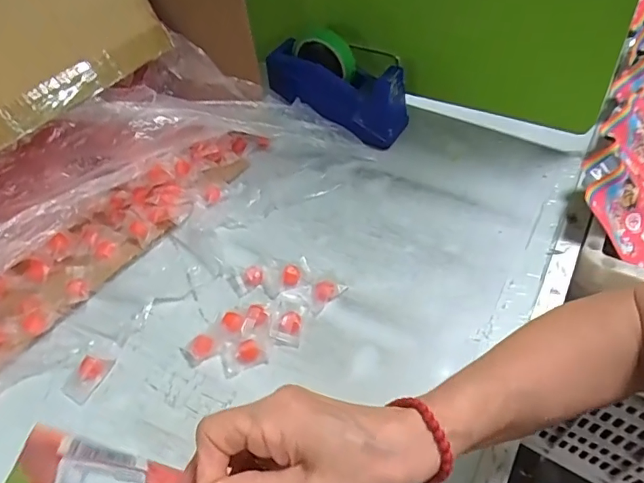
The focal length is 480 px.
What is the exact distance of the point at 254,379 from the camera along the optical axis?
1.561ft

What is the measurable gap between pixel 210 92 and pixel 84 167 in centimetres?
21.7

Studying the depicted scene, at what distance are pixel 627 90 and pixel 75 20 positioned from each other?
2.442ft

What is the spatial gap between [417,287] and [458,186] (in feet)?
0.620

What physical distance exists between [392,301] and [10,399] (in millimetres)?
405

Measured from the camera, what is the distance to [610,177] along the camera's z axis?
1.776ft

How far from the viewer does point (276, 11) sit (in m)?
0.946

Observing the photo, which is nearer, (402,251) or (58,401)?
(58,401)

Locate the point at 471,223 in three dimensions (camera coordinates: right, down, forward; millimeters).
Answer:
(186, -23, 595)

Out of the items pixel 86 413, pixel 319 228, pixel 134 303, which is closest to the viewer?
pixel 86 413

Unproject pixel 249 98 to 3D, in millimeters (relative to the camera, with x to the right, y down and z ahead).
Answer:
(-101, -200, 665)

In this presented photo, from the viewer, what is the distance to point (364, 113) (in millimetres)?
674

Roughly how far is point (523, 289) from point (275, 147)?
40.0cm

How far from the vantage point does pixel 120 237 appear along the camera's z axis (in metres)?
0.599

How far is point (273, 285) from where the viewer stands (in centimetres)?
54.4

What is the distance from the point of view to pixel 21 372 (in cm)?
49.9

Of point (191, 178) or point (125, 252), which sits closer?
point (125, 252)

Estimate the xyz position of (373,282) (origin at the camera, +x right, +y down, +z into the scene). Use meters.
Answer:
(0.058, 0.046, 0.537)

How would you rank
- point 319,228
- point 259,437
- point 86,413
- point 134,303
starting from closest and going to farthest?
point 259,437
point 86,413
point 134,303
point 319,228

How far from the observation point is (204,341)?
1.619 feet

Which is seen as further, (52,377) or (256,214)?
(256,214)

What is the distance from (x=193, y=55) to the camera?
60.7 cm

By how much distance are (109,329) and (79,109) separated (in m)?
0.249
